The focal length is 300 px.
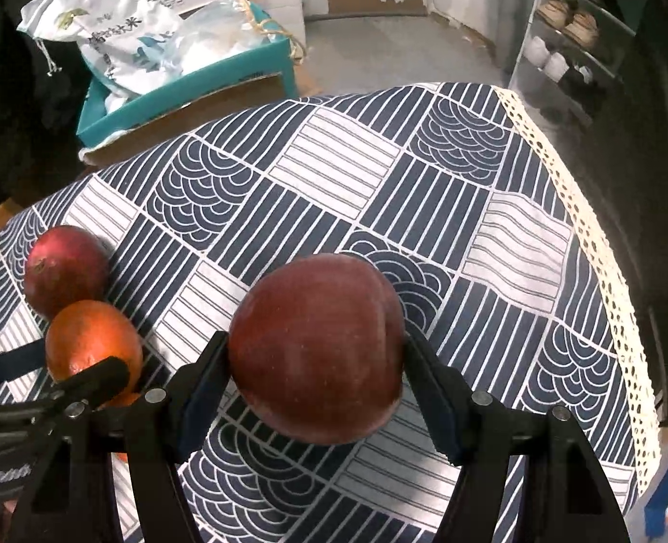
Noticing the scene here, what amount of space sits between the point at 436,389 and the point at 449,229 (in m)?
0.132

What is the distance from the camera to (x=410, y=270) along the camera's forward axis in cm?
18.0

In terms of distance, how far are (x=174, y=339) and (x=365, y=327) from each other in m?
0.142

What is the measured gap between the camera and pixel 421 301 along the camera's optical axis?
0.170 metres

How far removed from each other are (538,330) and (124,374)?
0.234 metres

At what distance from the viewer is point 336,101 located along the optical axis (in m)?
0.212

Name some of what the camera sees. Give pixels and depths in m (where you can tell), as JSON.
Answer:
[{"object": "shoe rack", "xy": [572, 36]}, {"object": "teal box", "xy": [186, 79], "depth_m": 0.306}, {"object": "dark red apple", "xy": [317, 350], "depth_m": 0.081}]

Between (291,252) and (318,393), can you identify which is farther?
(291,252)

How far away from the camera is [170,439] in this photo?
57mm

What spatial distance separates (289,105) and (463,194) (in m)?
0.152

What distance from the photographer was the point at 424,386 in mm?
87

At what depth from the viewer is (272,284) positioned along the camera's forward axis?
0.094 metres

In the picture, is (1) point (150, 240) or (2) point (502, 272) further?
(1) point (150, 240)

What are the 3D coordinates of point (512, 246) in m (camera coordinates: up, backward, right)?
(0.015, -0.171, 0.118)

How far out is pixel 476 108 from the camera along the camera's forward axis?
0.685 feet

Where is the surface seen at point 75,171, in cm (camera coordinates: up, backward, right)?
(27.0, -55.4, -70.7)

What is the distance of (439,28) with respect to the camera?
1.065 metres

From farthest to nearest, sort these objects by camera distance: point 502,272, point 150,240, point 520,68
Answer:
point 520,68, point 150,240, point 502,272
